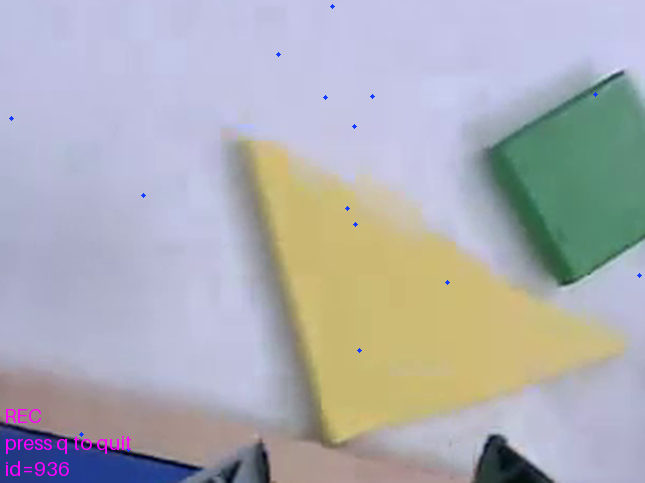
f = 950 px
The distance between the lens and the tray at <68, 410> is 18.4cm.
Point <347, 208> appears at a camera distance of 19.7cm.
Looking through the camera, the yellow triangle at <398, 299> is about 19.6cm away.
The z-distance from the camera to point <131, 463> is 18.3cm.
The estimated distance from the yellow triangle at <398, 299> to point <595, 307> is 4.4cm.
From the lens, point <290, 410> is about 19.5cm away.
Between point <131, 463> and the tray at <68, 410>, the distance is 1.6cm.
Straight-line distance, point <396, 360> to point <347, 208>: 3.3cm.
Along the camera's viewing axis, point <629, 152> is 20.5cm out.
